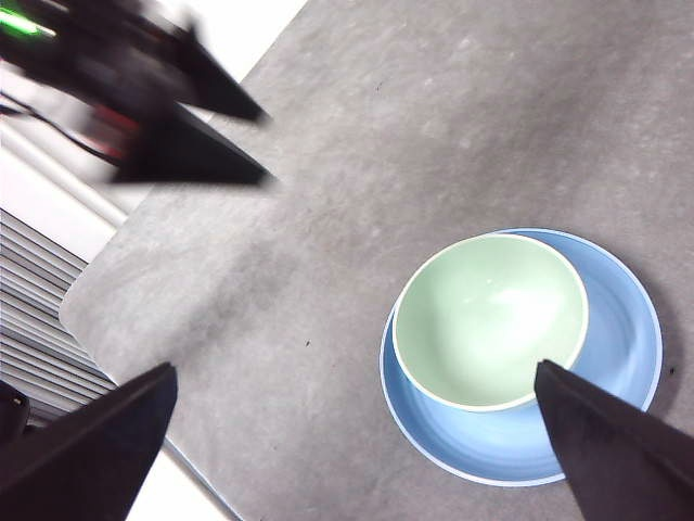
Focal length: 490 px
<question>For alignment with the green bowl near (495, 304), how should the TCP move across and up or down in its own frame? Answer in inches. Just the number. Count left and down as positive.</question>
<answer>(-4.4, 4.2)</answer>
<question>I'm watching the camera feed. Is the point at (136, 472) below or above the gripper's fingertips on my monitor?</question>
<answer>below</answer>
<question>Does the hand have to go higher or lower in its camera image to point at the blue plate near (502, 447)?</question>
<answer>down</answer>
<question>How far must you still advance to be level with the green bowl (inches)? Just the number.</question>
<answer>9.9</answer>
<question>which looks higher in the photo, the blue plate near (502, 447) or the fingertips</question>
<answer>the fingertips</answer>
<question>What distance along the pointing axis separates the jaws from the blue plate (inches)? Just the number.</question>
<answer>6.5</answer>
